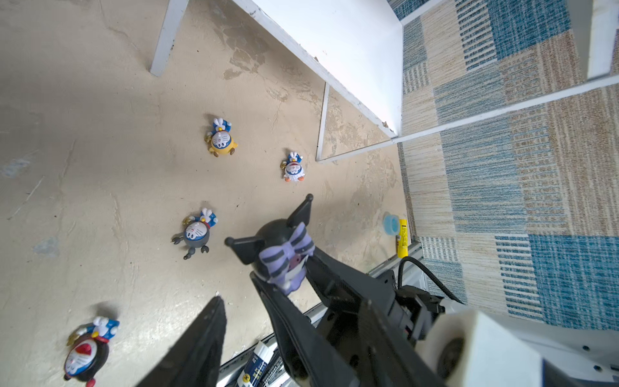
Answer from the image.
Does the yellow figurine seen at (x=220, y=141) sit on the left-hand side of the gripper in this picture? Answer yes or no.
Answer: yes
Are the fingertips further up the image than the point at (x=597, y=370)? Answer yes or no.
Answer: yes
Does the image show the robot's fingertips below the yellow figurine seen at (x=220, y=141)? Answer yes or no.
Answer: yes
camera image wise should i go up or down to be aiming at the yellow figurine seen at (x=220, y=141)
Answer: up
